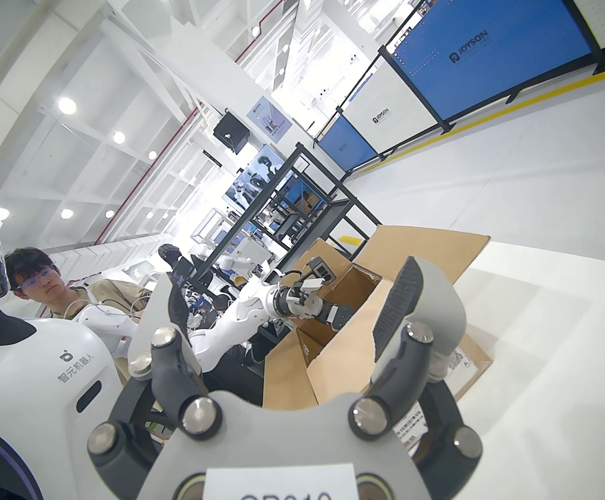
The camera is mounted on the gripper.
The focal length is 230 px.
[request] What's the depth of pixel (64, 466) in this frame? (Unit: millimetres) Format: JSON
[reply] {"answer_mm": 301}
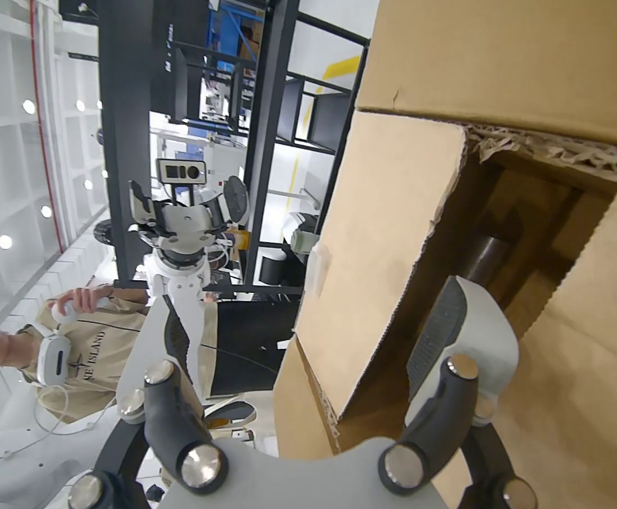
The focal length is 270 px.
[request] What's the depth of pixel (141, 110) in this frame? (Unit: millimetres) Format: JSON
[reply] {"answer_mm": 715}
